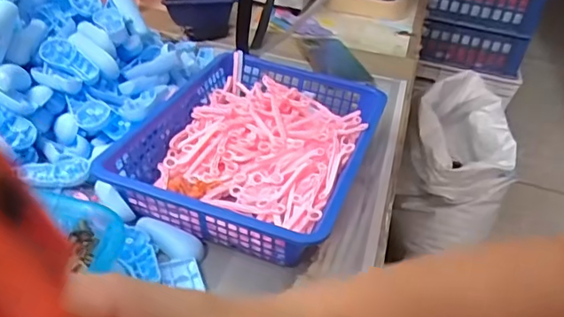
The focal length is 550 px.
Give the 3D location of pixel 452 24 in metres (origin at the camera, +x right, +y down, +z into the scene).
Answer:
(0.472, -0.371, 1.511)

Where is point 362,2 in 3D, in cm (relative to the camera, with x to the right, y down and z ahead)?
(15.3, -29.8, 104.2)

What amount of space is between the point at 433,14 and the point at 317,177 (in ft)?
3.665

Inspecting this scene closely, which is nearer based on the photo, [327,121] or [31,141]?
[31,141]

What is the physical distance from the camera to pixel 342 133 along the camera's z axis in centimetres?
58.0

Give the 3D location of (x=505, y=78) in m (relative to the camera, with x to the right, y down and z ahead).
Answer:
(0.643, -0.232, 1.576)

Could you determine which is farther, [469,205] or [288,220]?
[469,205]

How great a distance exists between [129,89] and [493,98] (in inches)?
39.54

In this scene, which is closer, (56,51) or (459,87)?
(56,51)

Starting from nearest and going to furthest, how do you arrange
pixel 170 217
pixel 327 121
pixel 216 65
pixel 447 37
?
pixel 170 217
pixel 327 121
pixel 216 65
pixel 447 37

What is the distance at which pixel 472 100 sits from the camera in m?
1.326

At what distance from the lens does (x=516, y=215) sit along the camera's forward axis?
174.5 centimetres

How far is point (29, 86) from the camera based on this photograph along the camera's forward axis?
1.879 feet

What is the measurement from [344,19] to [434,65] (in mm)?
620

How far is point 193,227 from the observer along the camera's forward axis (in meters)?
0.485

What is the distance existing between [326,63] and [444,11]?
29.80 inches

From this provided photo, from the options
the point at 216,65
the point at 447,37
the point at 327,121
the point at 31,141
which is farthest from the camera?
the point at 447,37

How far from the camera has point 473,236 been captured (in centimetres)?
131.9

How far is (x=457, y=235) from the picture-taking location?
1.308 meters

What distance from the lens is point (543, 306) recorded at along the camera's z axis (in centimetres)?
28.3

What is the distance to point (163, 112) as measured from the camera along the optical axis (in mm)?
563

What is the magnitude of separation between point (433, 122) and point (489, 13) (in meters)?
0.508

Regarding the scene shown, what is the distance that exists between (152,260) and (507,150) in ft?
3.464
